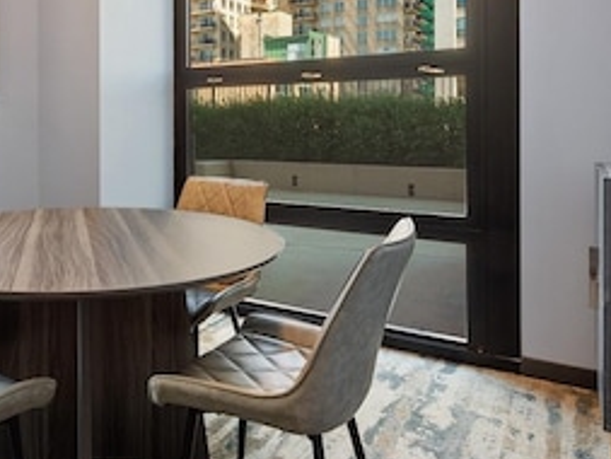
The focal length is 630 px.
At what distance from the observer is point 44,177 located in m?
3.28

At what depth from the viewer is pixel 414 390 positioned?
117 inches

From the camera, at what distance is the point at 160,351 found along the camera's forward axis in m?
1.98

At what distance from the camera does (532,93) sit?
2.99m

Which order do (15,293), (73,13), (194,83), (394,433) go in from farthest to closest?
(194,83)
(73,13)
(394,433)
(15,293)

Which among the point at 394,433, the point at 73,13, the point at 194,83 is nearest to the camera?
the point at 394,433

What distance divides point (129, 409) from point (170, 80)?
2.22 m

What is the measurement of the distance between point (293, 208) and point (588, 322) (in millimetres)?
1389

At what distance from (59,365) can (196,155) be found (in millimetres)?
2080

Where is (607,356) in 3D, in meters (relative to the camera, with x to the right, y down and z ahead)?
(0.87, 0.35, 2.30)

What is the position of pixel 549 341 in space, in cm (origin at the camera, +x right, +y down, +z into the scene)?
(98, 44, 317)

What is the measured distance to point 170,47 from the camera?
365 cm

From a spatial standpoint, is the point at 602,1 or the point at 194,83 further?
the point at 194,83

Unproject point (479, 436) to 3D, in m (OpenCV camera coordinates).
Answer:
(0.57, 0.71, 2.64)

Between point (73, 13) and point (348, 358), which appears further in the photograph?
point (73, 13)

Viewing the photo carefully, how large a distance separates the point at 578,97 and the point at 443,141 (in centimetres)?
59

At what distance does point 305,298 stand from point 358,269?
2.39m

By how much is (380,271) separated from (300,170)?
2184mm

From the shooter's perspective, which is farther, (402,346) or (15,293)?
(402,346)

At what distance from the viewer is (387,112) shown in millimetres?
3363

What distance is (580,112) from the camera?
116 inches

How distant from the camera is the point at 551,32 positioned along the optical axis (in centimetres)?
292

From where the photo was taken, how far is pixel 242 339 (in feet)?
6.44
